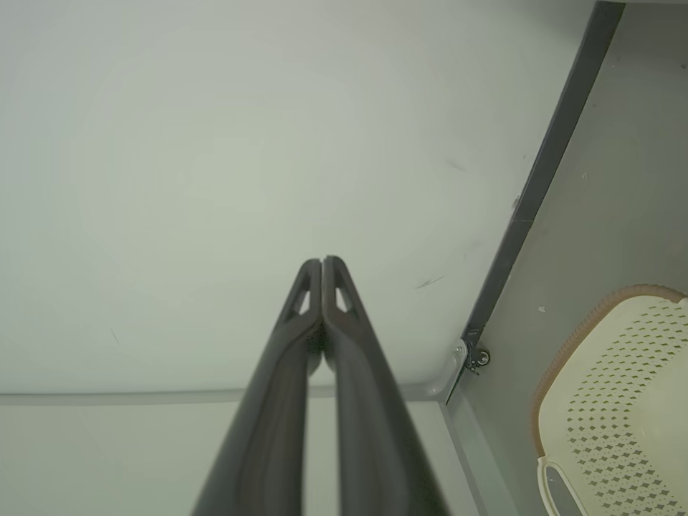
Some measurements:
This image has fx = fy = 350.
Estimate the real-world distance between point 678,485 and point 240,51. Measure in inches. Answer in JSON.
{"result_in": 29.2}
What's the camera depth reading for point 240,51 (inches)? Answer in JSON.
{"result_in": 17.5}
how far away is point 206,118 from point 19,304
Measure in inches. Answer in JSON.
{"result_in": 21.1}
Which one's nearer, point 110,122 or point 19,304? Answer in JSON.
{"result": "point 110,122"}
How long would a straight line from point 577,305 to point 110,122 be (inches)? Answer in JSON.
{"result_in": 29.6}
For this image, determine the depth of point 206,118. Measure in inches. Answer in JSON.
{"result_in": 19.1}
